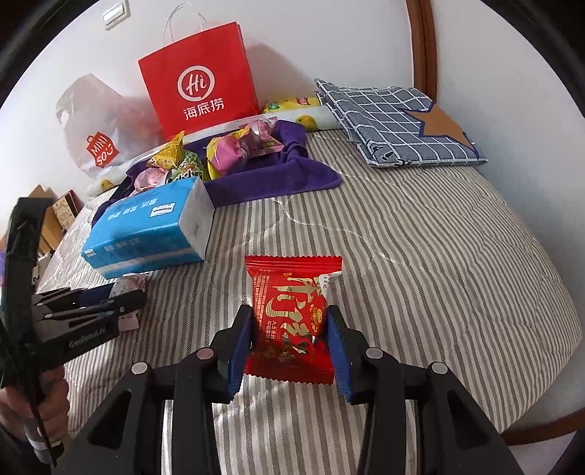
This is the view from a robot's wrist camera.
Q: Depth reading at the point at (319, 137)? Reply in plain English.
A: Estimated at 39 centimetres.
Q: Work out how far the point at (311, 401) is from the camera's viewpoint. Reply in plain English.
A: 12 centimetres or so.
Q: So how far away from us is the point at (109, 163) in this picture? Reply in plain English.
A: Estimated at 39 centimetres.
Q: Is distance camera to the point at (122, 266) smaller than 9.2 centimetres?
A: Nope.
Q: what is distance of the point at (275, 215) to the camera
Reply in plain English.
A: The point at (275, 215) sits about 25 centimetres away.
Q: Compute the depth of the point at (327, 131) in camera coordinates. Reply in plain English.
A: Around 40 centimetres.
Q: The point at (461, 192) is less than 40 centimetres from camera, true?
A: Yep.
